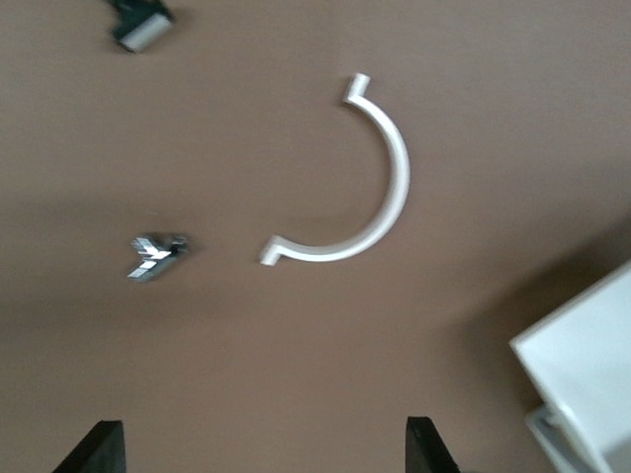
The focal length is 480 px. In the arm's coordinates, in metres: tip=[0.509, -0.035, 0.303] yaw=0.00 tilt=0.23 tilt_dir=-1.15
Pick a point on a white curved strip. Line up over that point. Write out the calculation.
White curved strip: at (279, 246)
Going straight down, the gripper lands at: (256, 219)
Gap right in the image ≈ 0.021 m
Gap up in the image ≈ -0.023 m
Image right, in the arm's axes = (cos(yaw), sin(yaw)) = (cos(0.00), sin(0.00)) = (1.000, 0.000)
Image up, in the arm's axes = (-sin(yaw), cos(yaw)) = (0.000, 1.000)
Move = gap right · image right + gap up · image up = 0.021 · (1.000, 0.000) + (-0.023) · (0.000, 1.000) = (0.021, -0.023) m
Target = tip + move = (0.509, -0.035) + (0.021, -0.023) = (0.530, -0.058) m
Distance to move = √(0.021² + (-0.023)²) = 0.031 m
Lined up before moving (within 0.02 m)? 0.031 ≥ 0.02, so no
